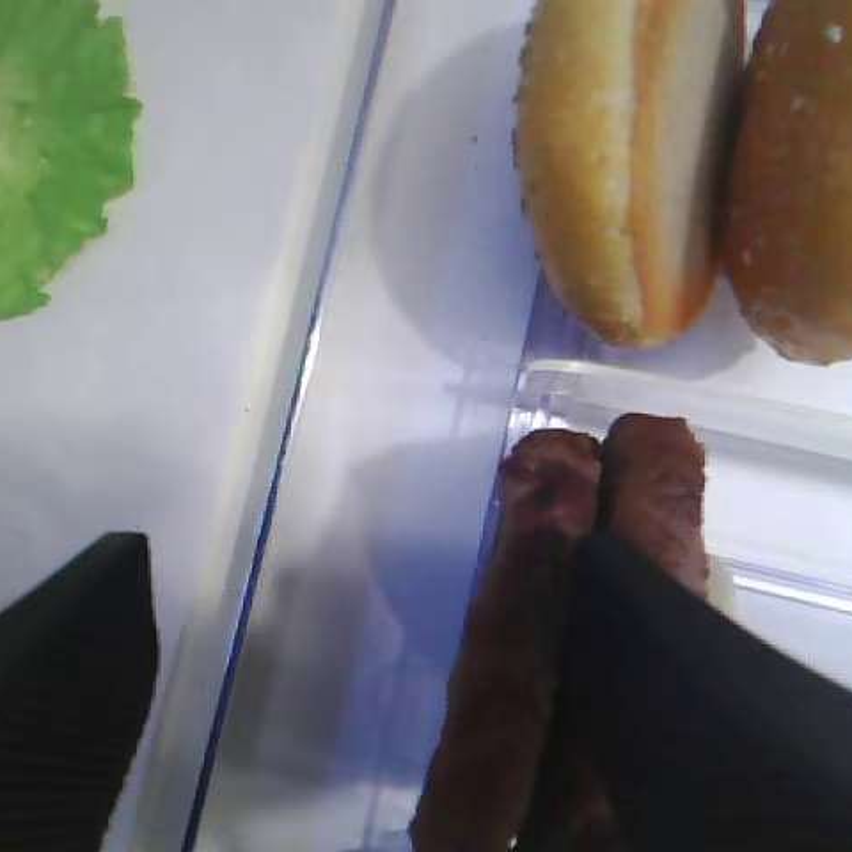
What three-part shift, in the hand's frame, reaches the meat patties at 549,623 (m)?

0.026 right / 0.007 down / 0.002 back

